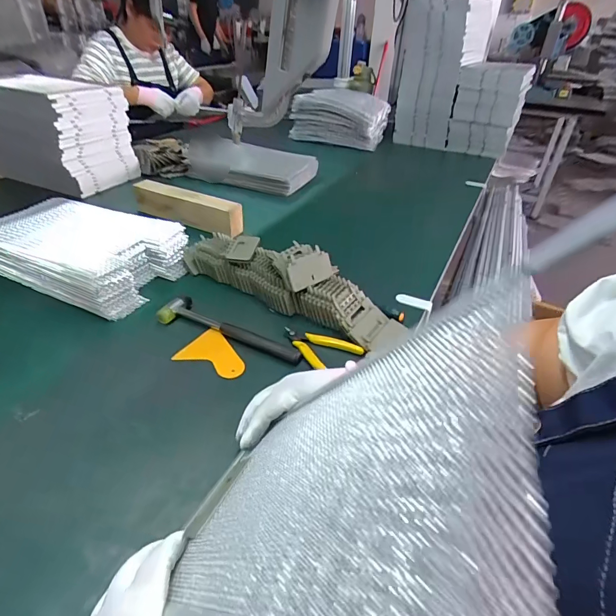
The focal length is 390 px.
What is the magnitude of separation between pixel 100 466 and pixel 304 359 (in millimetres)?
275

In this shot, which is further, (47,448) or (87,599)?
(47,448)

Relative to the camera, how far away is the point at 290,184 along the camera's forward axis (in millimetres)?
1019

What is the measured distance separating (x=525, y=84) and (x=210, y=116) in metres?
1.161

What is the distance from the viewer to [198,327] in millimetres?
596

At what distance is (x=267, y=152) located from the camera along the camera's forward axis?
4.022 feet

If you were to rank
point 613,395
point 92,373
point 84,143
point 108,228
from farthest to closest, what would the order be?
point 84,143 > point 108,228 > point 92,373 > point 613,395

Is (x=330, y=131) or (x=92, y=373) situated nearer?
(x=92, y=373)

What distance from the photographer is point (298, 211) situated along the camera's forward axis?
114.1 cm

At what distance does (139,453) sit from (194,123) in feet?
4.995

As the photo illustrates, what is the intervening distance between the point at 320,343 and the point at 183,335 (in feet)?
0.672

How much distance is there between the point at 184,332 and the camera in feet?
1.936

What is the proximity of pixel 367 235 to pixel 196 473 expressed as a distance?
42.94 inches

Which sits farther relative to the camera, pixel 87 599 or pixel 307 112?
pixel 307 112

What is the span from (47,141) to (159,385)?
2.487 ft

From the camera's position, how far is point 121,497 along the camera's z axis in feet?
1.312

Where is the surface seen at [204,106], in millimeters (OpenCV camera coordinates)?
(-398, -776, 1505)

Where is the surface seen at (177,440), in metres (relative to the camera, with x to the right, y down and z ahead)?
(-0.151, 0.154, 0.454)

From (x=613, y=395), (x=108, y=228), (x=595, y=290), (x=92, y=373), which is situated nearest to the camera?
(x=613, y=395)

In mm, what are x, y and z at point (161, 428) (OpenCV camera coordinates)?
(-175, 144, 467)

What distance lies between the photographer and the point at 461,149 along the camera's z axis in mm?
1454

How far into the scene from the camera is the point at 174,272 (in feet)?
2.336

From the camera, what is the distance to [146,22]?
1.342 metres
